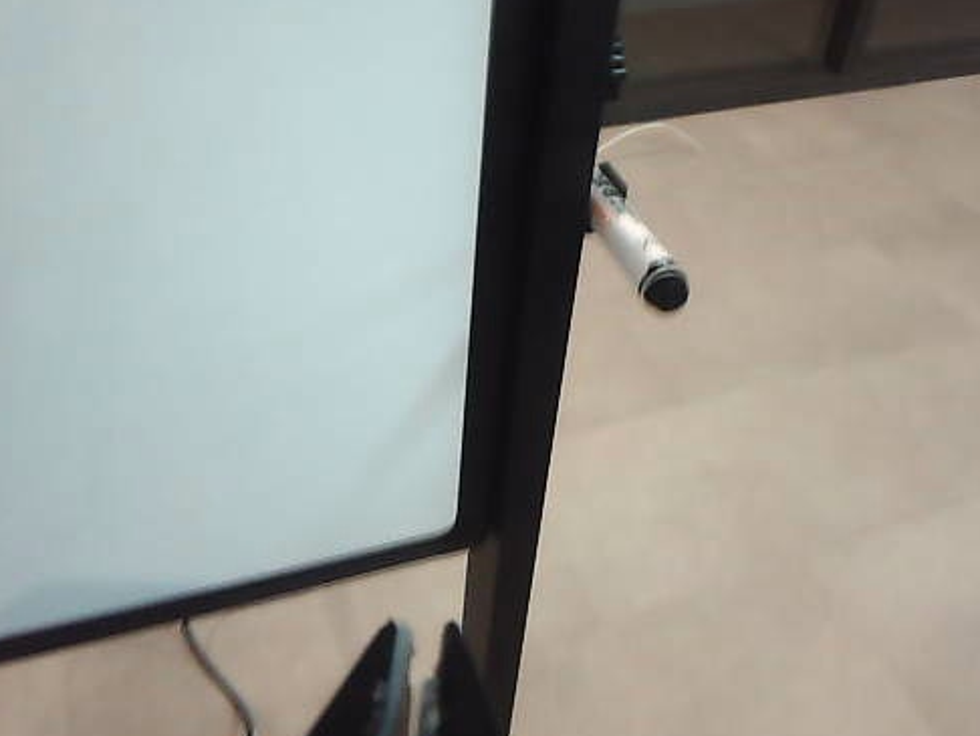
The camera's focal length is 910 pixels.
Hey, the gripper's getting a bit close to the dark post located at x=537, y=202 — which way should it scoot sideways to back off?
left
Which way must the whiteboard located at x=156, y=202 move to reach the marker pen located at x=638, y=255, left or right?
right
